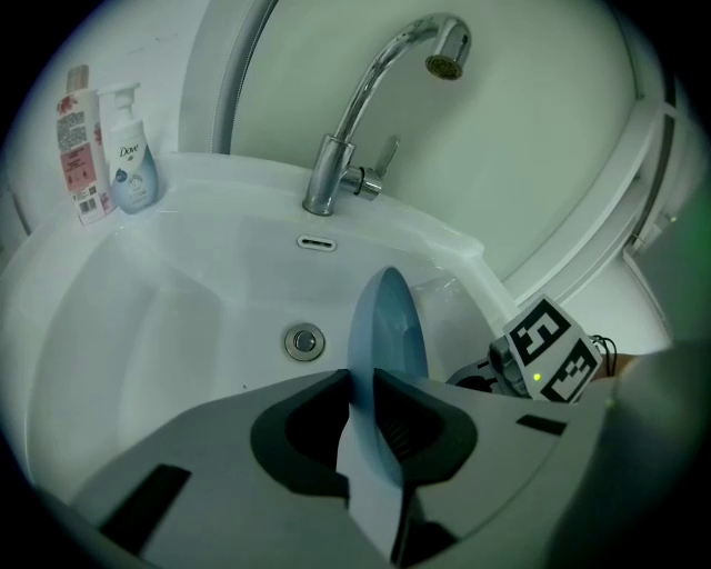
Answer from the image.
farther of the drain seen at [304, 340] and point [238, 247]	The drain seen at [304, 340]
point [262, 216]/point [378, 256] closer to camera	Point [262, 216]
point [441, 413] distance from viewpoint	5 centimetres
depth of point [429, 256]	31 centimetres
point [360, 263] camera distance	27 centimetres
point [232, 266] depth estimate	21 centimetres
